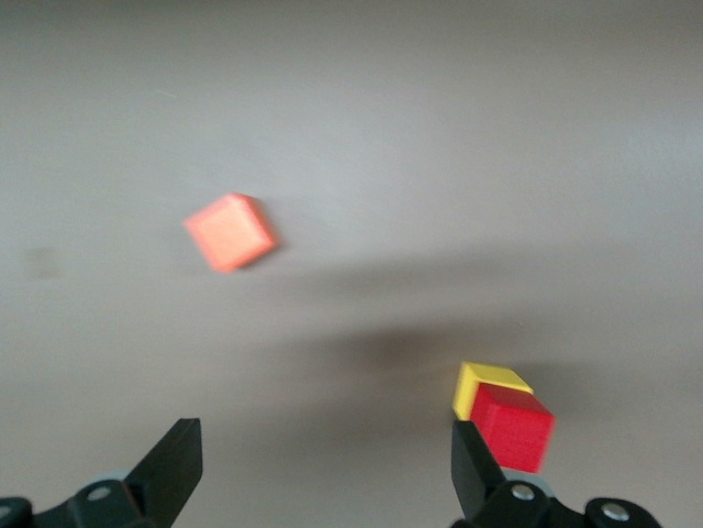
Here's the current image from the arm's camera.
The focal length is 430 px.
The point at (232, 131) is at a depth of 38 centimeters.
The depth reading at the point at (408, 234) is 39 centimeters.
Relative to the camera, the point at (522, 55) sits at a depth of 37 centimeters.
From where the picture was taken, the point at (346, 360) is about 41 centimeters away.
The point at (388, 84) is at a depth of 37 centimeters.
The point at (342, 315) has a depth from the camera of 40 centimeters.
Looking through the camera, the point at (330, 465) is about 43 centimeters away.
